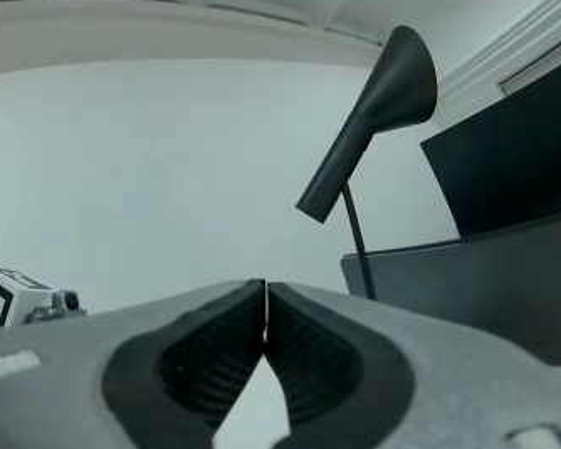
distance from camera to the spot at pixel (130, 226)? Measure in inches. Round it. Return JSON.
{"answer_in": 48}
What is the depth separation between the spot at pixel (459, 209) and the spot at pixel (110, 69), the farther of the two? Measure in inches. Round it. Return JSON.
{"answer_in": 28}
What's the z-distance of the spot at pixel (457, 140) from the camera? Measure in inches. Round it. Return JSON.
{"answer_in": 19}
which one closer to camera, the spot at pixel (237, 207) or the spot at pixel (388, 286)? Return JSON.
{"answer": "spot at pixel (388, 286)"}
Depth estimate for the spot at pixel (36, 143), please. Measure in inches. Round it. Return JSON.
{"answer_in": 40}
